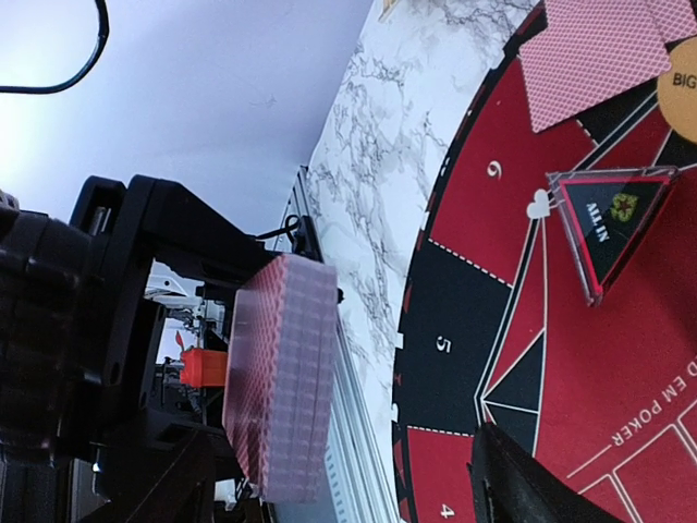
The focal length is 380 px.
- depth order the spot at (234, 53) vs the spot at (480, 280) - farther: The spot at (234, 53)
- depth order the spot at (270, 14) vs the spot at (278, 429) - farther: The spot at (270, 14)
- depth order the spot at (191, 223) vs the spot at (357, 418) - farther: The spot at (357, 418)
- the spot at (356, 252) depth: 39 centimeters
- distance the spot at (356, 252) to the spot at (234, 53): 34 centimeters
